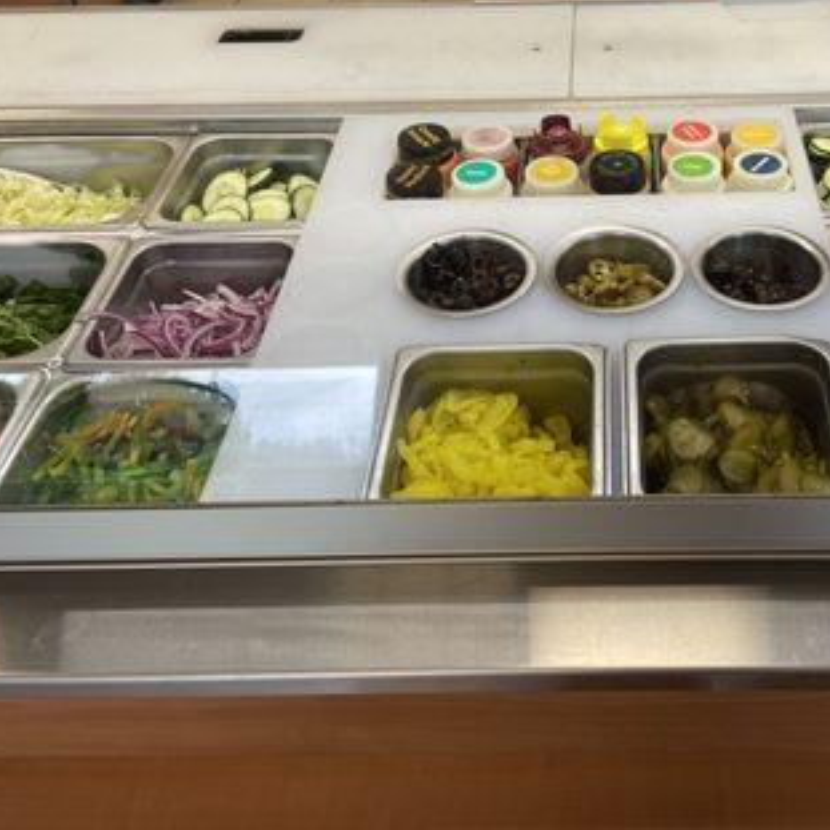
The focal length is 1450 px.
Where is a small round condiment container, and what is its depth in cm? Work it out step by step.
Location: (460, 273)
Endpoints: (398, 281), (535, 262)
Span in pixels = √((535 − 398)² + (281 − 262)²) = 138 px
True span ≈ 10.7 cm
Depth = focal length × true span / span in pixels = 1450 × 10.7 / 138 = 112.4 cm
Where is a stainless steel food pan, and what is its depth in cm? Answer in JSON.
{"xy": [748, 364], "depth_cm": 107.1}
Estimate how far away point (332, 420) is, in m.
0.998
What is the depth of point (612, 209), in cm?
118.1
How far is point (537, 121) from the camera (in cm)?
127.9
